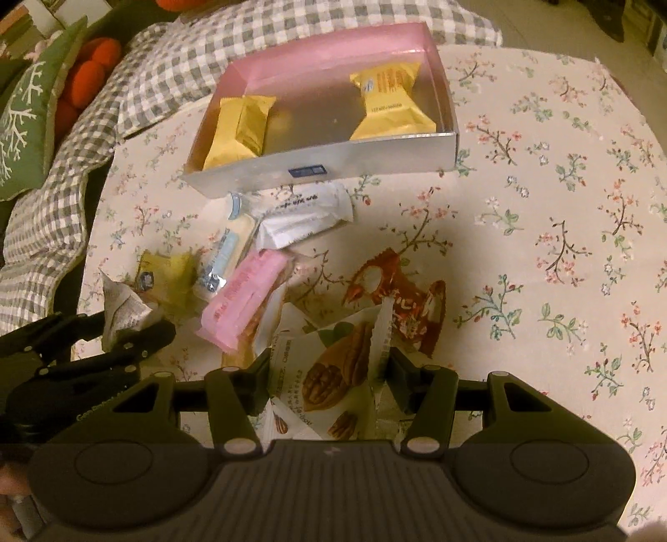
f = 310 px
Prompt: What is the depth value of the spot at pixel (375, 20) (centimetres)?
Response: about 27.3 cm

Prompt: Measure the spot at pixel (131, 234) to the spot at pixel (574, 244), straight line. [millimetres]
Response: about 468 mm

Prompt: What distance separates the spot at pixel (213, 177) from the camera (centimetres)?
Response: about 26.7 cm

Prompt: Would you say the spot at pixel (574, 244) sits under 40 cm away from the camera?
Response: yes

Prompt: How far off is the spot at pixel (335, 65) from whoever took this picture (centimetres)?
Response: about 31.2 cm

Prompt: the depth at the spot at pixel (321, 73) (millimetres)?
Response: about 315 mm

